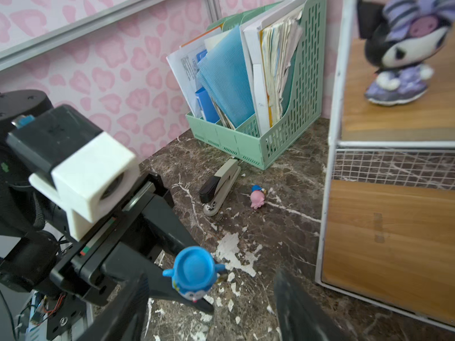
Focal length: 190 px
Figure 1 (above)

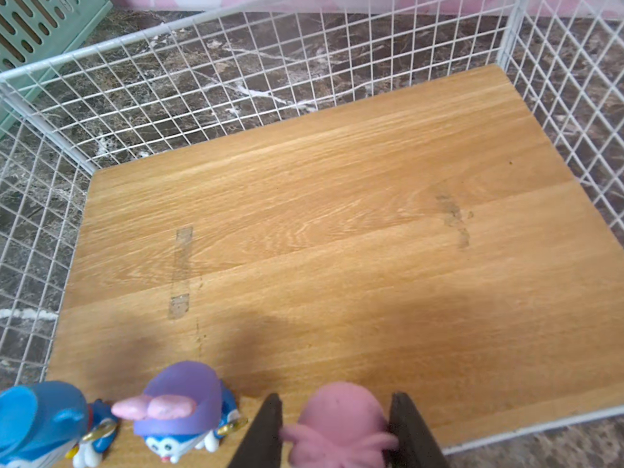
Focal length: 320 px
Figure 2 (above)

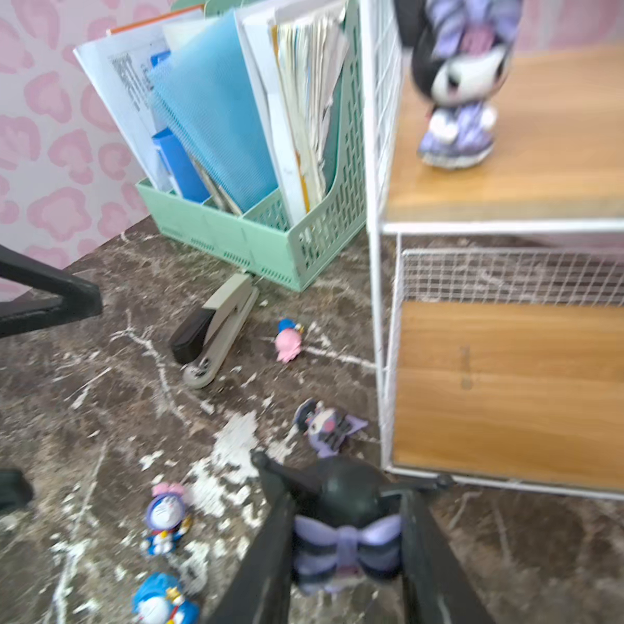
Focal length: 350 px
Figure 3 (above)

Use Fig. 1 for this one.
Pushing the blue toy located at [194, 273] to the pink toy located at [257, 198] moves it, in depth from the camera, farther
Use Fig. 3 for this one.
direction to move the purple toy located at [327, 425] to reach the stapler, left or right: left
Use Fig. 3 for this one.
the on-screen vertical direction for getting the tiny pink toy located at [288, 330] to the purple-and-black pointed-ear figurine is up
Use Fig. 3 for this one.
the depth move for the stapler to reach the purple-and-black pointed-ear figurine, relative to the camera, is closer
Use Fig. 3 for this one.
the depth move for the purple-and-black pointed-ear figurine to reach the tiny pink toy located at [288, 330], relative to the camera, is farther
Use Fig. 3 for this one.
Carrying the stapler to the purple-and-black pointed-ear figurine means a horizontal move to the right in the frame.
